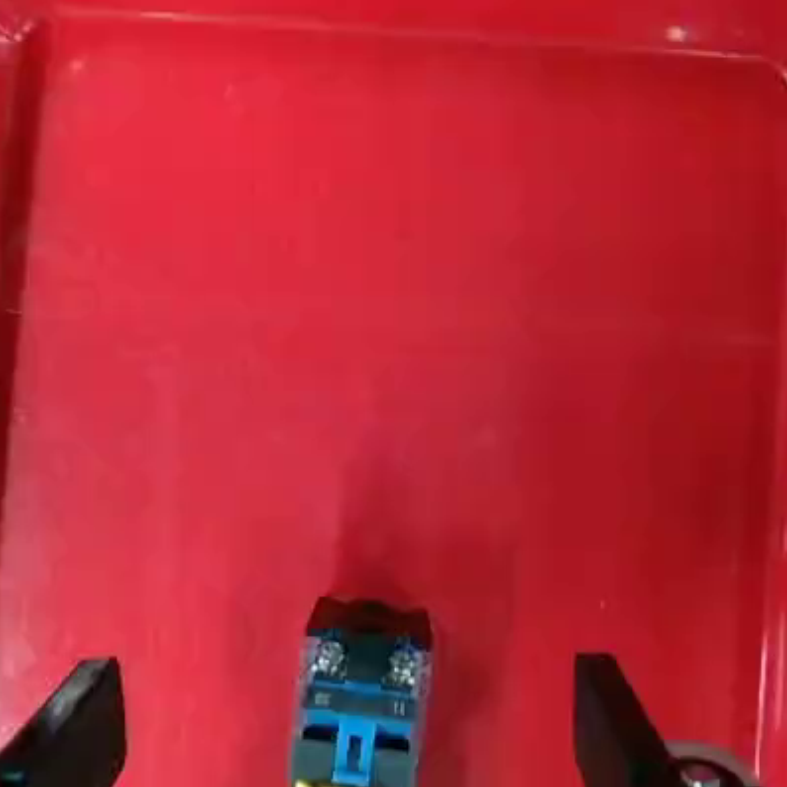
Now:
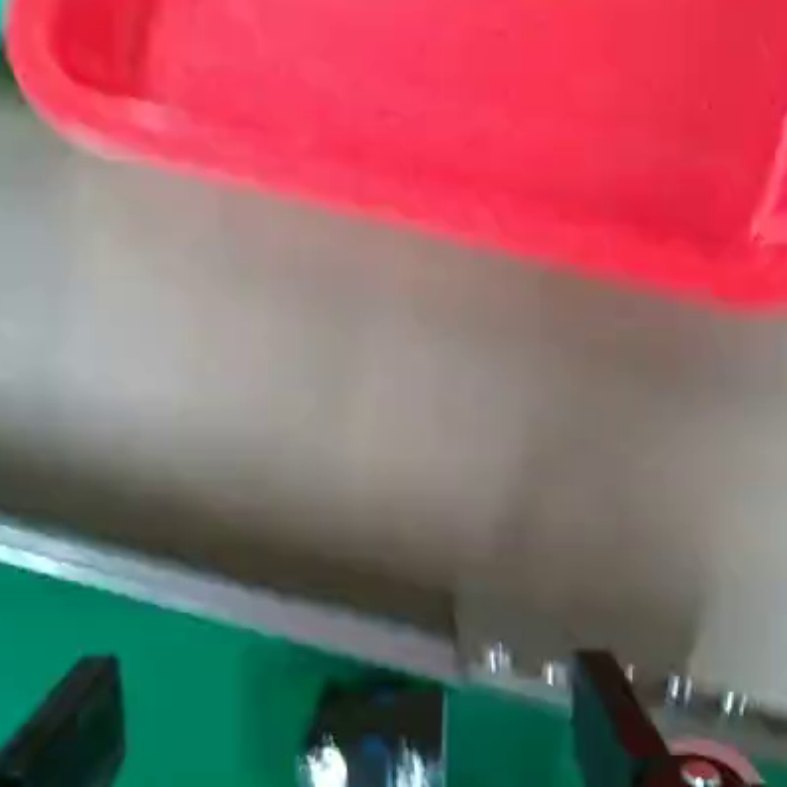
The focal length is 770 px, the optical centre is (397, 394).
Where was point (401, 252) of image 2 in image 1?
out of view
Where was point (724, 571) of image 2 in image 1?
out of view
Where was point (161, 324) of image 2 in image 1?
out of view
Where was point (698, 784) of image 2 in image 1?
on the gripper
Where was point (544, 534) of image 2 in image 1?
out of view
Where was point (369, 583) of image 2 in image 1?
out of view
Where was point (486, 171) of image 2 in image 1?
out of view
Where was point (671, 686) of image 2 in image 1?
out of view
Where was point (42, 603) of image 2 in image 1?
out of view
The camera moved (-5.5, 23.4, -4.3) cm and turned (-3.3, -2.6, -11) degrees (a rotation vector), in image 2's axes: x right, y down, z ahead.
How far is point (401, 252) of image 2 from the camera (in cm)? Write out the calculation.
Match in image 1: out of view, so can't triangulate
Estimated depth ~ 25.5 cm
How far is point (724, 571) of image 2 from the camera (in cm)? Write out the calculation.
Match in image 1: out of view, so can't triangulate
Estimated depth ~ 25.2 cm
